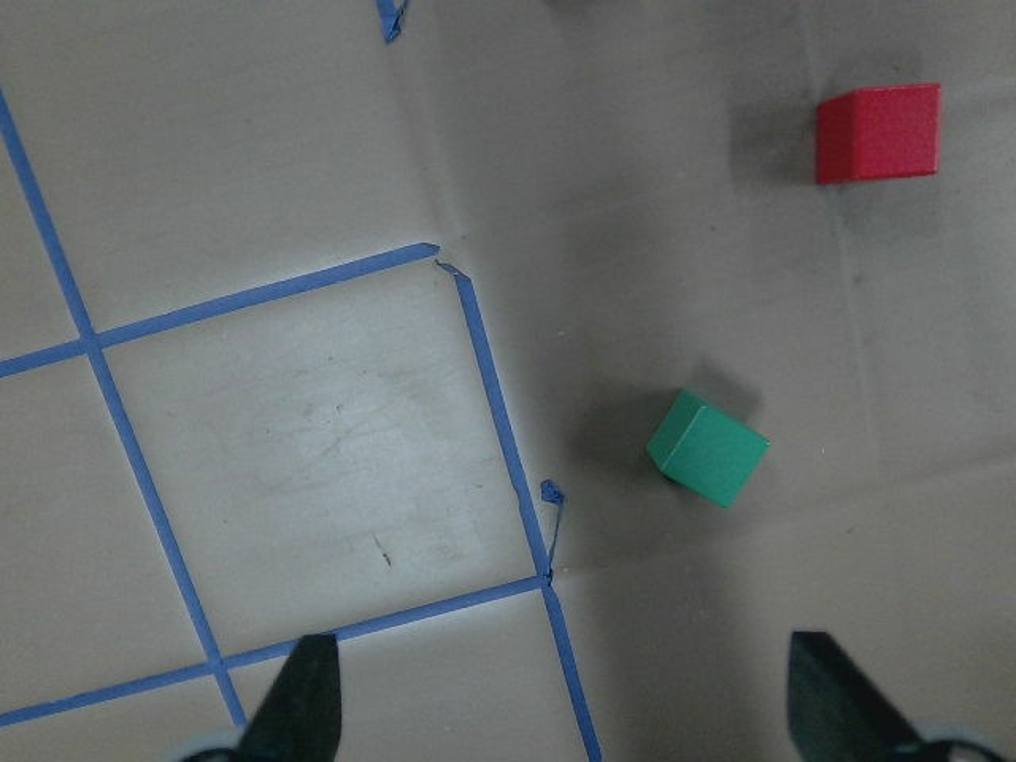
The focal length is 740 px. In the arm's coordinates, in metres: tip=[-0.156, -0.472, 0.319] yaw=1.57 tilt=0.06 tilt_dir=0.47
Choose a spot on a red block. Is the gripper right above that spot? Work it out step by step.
Red block: at (877, 130)
Where the gripper would land: (521, 390)
Offset right in the picture ~ 0.198 m
Offset up in the picture ~ 0.150 m
Picture right, in the arm's axes = (cos(yaw), sin(yaw)) = (cos(1.57), sin(1.57)) = (0.001, 1.000)
Picture up, in the arm's axes = (-sin(yaw), cos(yaw)) = (-1.000, 0.001)
Move = offset right * picture right + offset up * picture up = 0.198 * (0.001, 1.000) + 0.150 * (-1.000, 0.001) = (-0.150, 0.198) m
Goal = tip + move = (-0.156, -0.472) + (-0.150, 0.198) = (-0.306, -0.274) m
Length of the move = sqrt((-0.150)**2 + 0.198**2) = 0.248 m
Lined up (within 0.02 m)? 0.248 >= 0.02, so no
